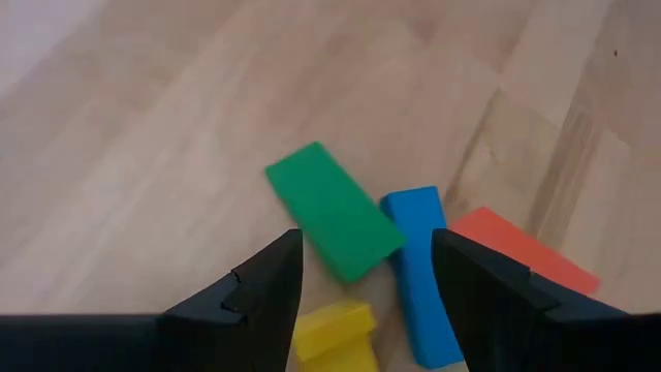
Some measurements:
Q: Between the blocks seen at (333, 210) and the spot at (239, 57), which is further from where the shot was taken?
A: The spot at (239, 57).
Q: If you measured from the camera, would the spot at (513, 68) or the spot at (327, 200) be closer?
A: The spot at (327, 200).
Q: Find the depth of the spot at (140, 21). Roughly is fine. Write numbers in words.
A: Fifteen centimetres.
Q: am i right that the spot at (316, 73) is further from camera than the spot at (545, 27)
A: No.
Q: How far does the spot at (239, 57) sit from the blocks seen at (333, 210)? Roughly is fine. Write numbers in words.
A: Nine centimetres.
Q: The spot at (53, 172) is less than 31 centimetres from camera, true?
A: Yes.
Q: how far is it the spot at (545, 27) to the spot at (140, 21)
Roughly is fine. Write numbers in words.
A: Twenty-four centimetres.
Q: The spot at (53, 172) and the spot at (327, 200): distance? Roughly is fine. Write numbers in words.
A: Eleven centimetres.
